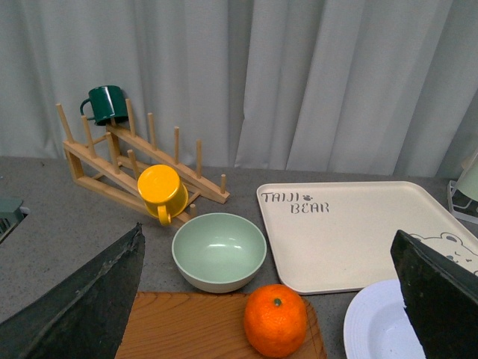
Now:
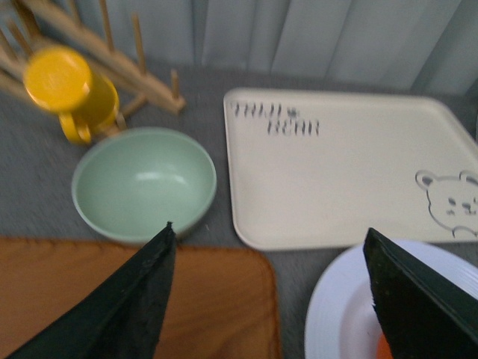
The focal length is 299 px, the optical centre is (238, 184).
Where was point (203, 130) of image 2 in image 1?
[244, 214]
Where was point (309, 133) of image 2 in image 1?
[322, 211]
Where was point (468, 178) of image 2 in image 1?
[448, 237]
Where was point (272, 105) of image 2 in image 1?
[291, 193]
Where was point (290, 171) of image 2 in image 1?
[313, 239]
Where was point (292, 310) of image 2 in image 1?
[331, 336]
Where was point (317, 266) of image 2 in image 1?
[344, 304]
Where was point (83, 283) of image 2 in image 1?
[181, 319]
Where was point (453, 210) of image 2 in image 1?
hidden
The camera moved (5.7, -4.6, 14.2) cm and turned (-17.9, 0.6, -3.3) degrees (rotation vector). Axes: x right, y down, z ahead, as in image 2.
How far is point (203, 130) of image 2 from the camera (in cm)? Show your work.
Match in image 1: (244, 214)
Lens distortion: small
With the camera's turn undone = (244, 214) rotated by (17.9, -0.6, 3.3) degrees = (242, 120)
Parallax in x = 242 - 203 = 39 px
Pixels from centre = 242 - 238 = 4 px
Depth = (focal length * move right - pixels from centre * move ahead) / parallax = (299 * 5.7 - 4 * 14.2) / 39 = (1704.3 - 56.8) / 39 = 1647.5 / 39 = 42.2 cm
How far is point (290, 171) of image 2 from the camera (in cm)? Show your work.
Match in image 1: (313, 239)
Lens distortion: small
With the camera's turn undone = (313, 239) rotated by (17.9, -0.6, 3.3) degrees = (308, 149)
Parallax in y = 149 - 171 = -22 px
Pixels from centre = 149 - 184 = -35 px
Depth = (focal length * move down - pixels from centre * move ahead) / parallax = (299 * (-4.6) - (-35) * 14.2) / (-22) = (-1375.4 - (-497)) / (-22) = -878.4 / (-22) = 39.9 cm
